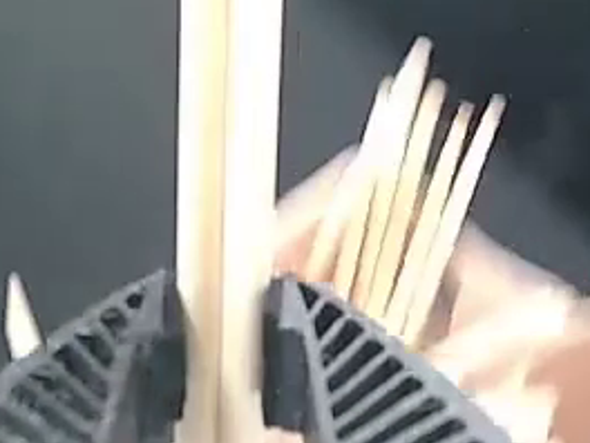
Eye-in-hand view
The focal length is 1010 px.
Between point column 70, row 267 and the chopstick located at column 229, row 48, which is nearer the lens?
chopstick located at column 229, row 48
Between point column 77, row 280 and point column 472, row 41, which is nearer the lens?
point column 77, row 280
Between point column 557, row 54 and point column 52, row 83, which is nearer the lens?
point column 52, row 83
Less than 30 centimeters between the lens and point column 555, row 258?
No.
